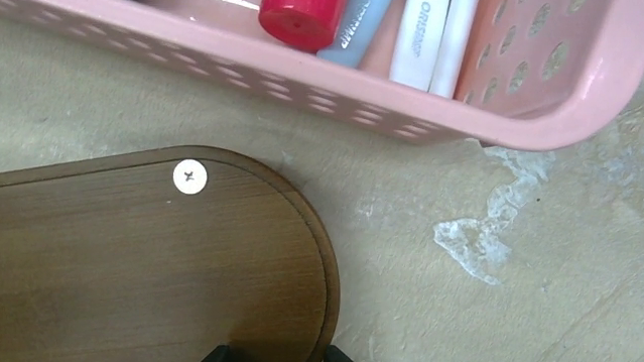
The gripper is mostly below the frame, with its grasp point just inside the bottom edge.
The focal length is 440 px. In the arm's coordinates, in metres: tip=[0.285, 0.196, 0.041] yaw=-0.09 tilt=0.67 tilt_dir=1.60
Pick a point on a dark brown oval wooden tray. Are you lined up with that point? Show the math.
Dark brown oval wooden tray: at (50, 269)
Spot straight below the gripper: (278, 348)
Offset right in the image ~ -0.080 m
Offset up in the image ~ 0.027 m
Image right, in the arm's axes = (cos(yaw), sin(yaw)) = (cos(-0.09), sin(-0.09)) = (0.996, -0.090)
Image up, in the arm's axes = (-sin(yaw), cos(yaw)) = (0.090, 0.996)
Move = offset right * image right + offset up * image up = -0.080 * (0.996, -0.090) + 0.027 * (0.090, 0.996) = (-0.077, 0.034) m
New position = tip + move = (0.285, 0.196) + (-0.077, 0.034) = (0.208, 0.230) m
Length of the move = sqrt((-0.077)**2 + 0.034**2) = 0.084 m
Lined up (within 0.02 m)? 0.084 >= 0.02, so no
